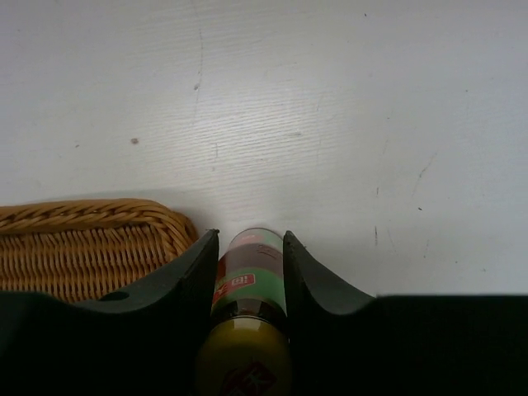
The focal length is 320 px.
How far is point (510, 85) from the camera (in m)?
0.262
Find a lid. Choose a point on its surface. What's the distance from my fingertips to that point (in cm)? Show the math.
Where the fingertips would meet: pixel (250, 238), depth ≈ 14.9 cm
Lid: pixel (242, 359), depth ≈ 9.8 cm
Ahead = object depth − fingertip depth = 9.8 − 14.9 = -5.1 cm
Right of the fingertips ≈ 0.0 cm
Down from the fingertips ≈ 3.1 cm
Distance = √(ahead² + right² + down²) = √((-5.1)² + 0.0² + 3.1²) = 6.0 cm
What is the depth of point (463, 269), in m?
0.272
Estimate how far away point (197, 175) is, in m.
0.287
